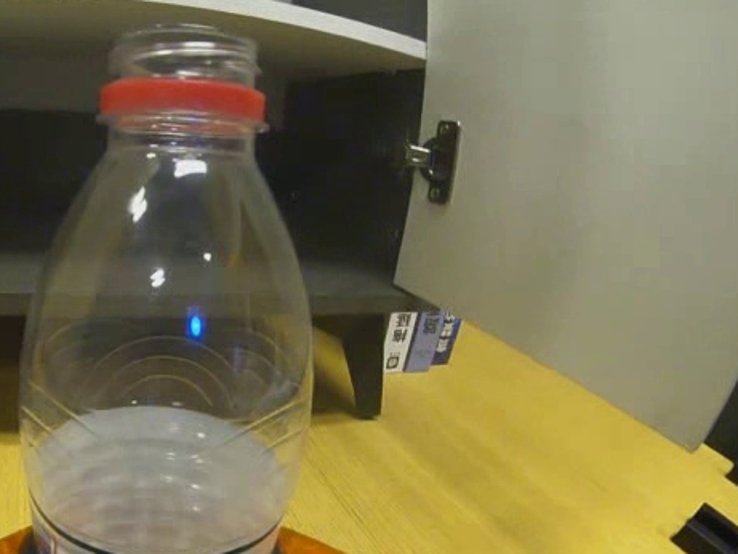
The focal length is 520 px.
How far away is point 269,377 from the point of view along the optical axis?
0.270 ft

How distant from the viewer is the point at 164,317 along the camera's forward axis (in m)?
0.07

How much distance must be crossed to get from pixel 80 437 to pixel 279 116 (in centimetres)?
52.8

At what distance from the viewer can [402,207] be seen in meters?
0.38

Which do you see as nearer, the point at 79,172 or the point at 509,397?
the point at 79,172

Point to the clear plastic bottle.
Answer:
[165, 393]

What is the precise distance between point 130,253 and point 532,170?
266mm

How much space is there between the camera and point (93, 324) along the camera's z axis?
0.07 meters

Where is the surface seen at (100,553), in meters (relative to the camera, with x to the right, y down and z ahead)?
(-0.043, 0.059, 0.072)

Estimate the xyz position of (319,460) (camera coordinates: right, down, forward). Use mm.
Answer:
(-26, 143, 337)

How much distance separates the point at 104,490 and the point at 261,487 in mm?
28

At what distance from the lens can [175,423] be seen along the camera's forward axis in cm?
7.2

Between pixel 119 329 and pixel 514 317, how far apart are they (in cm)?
25.7

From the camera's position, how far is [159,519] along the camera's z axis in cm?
7.3

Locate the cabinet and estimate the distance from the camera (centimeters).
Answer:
[84, 8], 23.4 centimeters

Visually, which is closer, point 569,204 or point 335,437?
point 569,204

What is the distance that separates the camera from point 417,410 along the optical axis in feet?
1.47

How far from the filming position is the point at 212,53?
0.238 feet

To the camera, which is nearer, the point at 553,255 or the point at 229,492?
the point at 229,492
